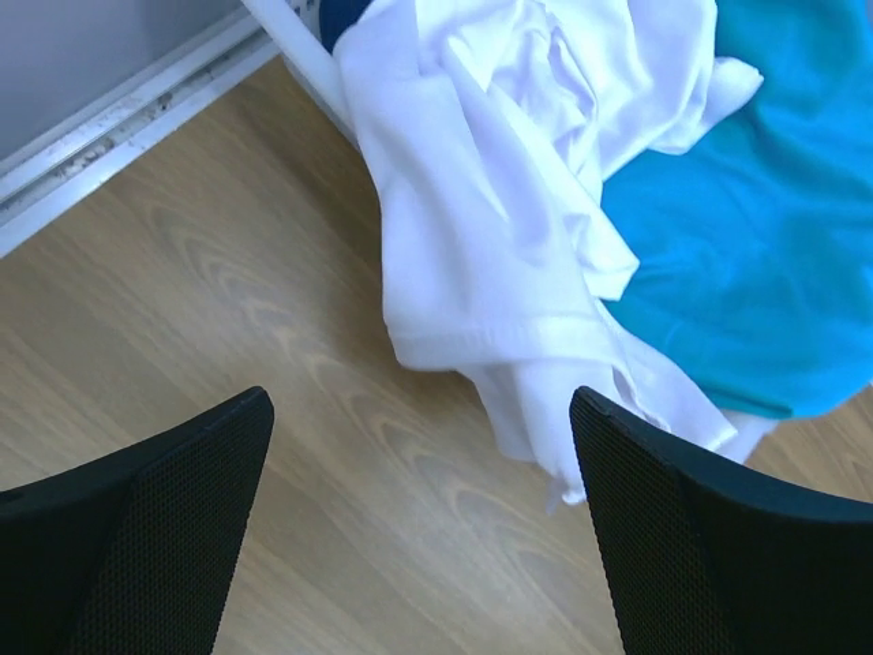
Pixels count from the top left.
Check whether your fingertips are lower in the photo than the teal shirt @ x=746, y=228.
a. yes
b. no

a

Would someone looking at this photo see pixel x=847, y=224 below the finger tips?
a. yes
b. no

b

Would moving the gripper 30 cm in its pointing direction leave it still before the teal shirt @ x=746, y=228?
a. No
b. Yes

a

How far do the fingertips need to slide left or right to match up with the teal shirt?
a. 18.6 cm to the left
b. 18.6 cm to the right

b

